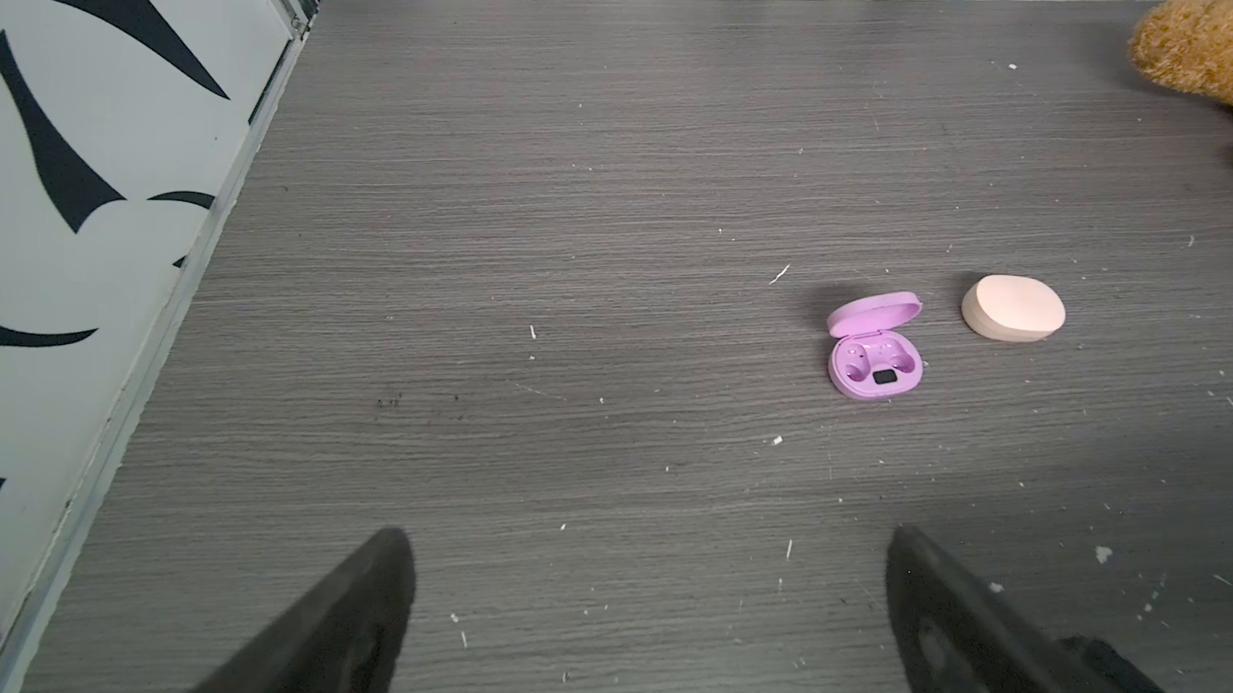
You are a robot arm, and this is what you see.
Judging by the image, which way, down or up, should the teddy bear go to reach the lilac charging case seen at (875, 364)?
Down.
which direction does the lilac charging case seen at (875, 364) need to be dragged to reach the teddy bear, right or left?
Right.
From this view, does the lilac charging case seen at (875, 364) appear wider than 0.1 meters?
Nope.
